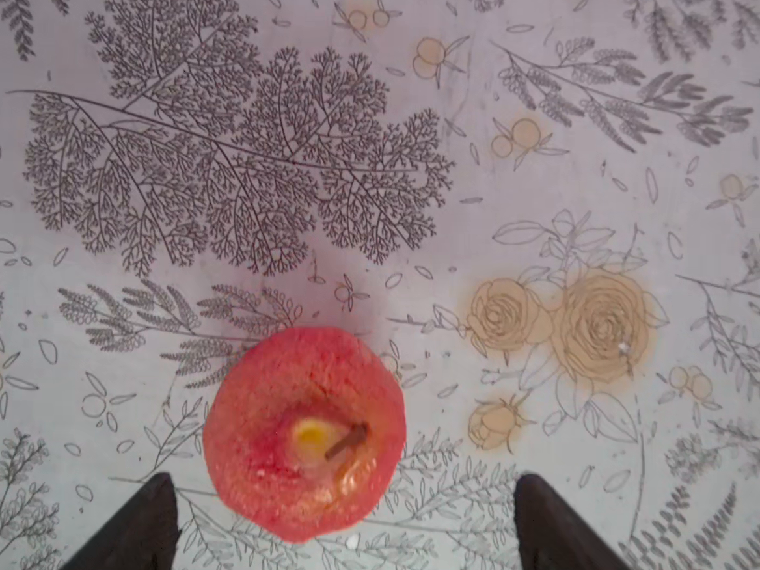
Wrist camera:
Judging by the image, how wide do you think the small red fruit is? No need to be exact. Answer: ~0.05 m.
